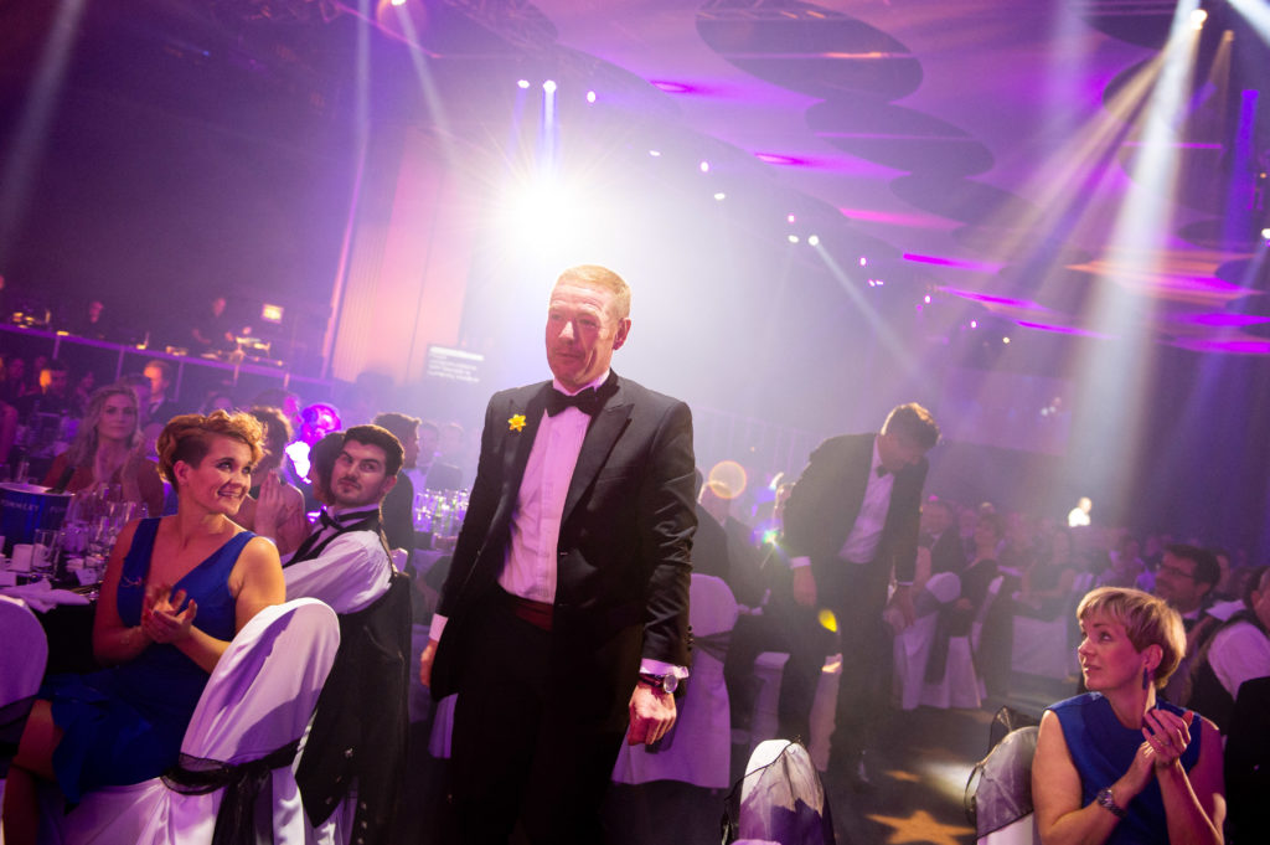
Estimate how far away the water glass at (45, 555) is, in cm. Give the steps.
Edges: (49, 529), (41, 575)
Real size: about 15.0 cm
Size in pixels = sqrt((49 - 41)^2 + (575 - 529)^2) = 47 px
Focal length: about 920 px
Depth = focal length * real size / size in pixels = 920 * 15.0 / 47 = 293.6 cm
